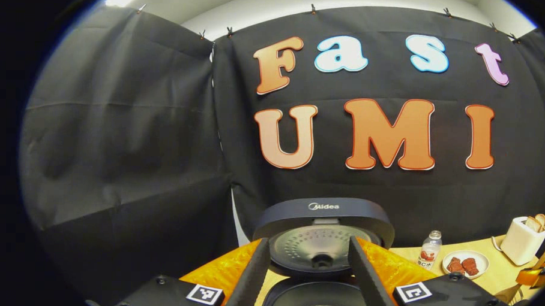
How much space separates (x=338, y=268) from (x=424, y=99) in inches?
27.92

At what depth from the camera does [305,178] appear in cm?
85.5

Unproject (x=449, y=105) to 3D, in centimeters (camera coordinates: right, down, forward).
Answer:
(64.7, -22.6, 46.9)

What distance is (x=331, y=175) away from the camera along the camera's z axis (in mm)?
774

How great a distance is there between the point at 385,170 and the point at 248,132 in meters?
0.741

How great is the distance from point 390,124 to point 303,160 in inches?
16.29

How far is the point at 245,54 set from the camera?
1.039 m

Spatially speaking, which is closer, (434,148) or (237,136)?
(434,148)

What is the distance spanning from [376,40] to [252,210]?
4.044ft

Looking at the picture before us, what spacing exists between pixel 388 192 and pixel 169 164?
36.36 inches

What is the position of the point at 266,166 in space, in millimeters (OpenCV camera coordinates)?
(-34, 78, 1008)

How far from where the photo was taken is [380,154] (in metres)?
0.638

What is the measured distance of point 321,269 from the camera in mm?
292

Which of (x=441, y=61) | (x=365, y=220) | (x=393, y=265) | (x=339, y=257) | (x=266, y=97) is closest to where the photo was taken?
(x=393, y=265)

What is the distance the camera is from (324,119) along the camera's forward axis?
77.1 centimetres

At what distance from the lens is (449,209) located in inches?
18.42

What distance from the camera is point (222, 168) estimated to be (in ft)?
3.574

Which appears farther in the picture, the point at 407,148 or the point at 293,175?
the point at 293,175

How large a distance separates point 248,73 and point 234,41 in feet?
1.246

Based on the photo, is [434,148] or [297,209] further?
[434,148]

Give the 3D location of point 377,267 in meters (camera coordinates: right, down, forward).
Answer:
(0.058, 0.076, 0.079)

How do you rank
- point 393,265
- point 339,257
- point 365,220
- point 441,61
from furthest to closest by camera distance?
point 441,61 → point 339,257 → point 365,220 → point 393,265

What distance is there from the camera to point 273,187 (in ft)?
3.242
